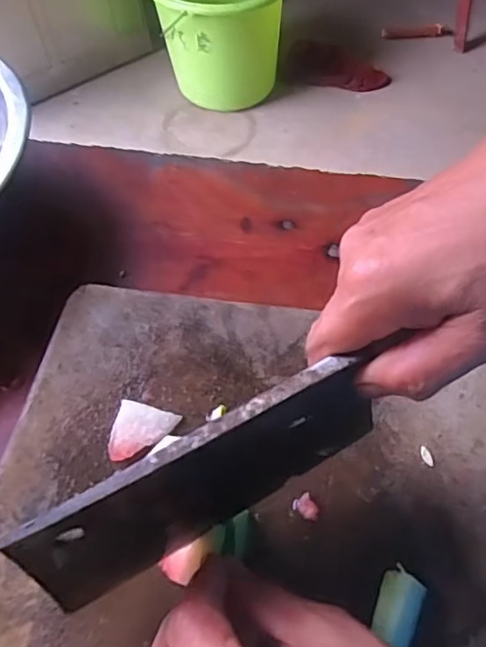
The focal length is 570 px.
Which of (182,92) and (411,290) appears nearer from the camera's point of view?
(411,290)

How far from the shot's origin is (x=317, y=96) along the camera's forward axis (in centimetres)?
145.6

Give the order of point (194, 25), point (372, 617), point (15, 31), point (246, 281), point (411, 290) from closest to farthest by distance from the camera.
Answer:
point (411, 290) < point (372, 617) < point (246, 281) < point (194, 25) < point (15, 31)

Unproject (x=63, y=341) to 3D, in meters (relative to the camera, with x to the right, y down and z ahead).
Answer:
(-0.106, 0.008, 0.360)

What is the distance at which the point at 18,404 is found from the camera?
360 mm

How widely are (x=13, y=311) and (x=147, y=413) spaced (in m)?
0.132

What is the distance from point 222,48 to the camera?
4.076ft

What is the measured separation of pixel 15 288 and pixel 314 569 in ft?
0.860

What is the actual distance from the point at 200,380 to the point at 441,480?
0.144 m

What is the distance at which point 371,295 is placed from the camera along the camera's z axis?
0.199m

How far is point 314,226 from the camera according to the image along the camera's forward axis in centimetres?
41.6

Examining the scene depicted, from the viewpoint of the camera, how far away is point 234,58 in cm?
127.5

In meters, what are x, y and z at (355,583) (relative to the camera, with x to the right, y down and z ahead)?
(0.054, 0.119, 0.279)

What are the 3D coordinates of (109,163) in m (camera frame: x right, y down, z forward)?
(-0.107, -0.132, 0.460)

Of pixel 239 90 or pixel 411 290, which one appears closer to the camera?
pixel 411 290

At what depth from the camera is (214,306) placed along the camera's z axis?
36.4 centimetres

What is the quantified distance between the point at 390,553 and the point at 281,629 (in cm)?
7.7

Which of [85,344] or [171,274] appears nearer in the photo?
[85,344]

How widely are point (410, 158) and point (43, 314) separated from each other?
1151mm

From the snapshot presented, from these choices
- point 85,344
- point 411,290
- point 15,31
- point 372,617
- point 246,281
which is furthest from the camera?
point 15,31

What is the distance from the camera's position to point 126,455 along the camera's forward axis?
0.320m

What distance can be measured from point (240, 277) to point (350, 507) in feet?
0.550

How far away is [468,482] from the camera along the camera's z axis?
0.302m
